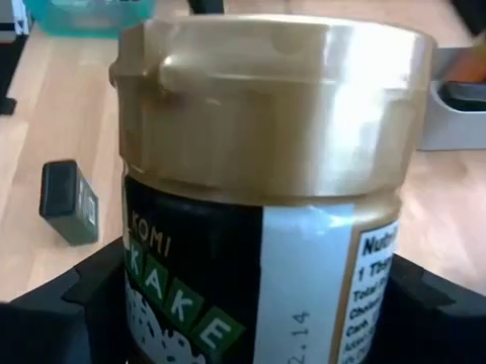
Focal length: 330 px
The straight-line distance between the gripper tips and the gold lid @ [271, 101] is 6.6 cm.
